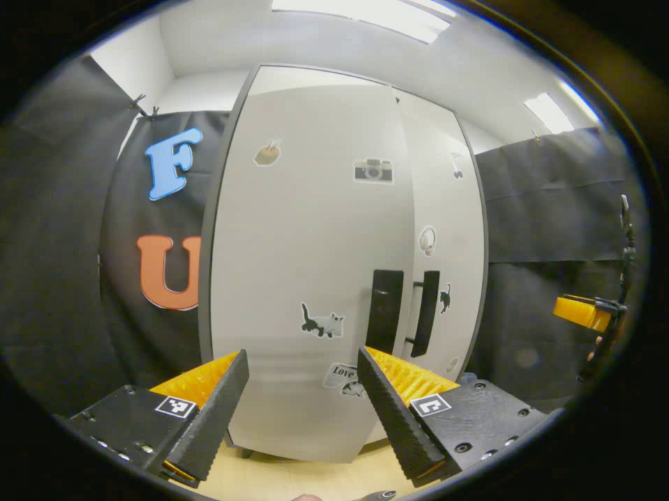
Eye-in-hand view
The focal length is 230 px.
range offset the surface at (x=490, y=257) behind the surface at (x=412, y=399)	87 cm
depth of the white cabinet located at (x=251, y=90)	30 cm
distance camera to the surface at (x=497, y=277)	91 cm
